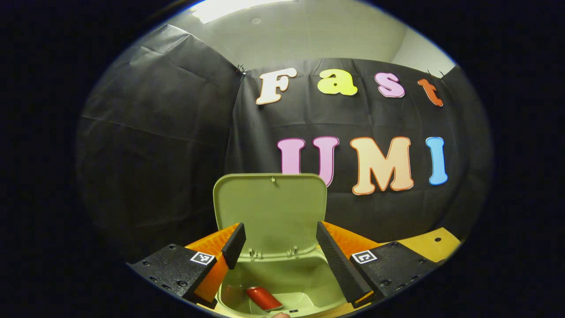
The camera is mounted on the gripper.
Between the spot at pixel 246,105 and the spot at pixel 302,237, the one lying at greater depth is the spot at pixel 246,105.
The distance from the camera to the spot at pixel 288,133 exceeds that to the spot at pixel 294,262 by 49.7 centimeters.
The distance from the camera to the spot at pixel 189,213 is 49.3 centimeters.
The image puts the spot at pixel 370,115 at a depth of 57.3 centimeters.
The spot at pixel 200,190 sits 58.5 centimeters from the camera.
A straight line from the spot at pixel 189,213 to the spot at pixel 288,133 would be 66.7 centimeters long.
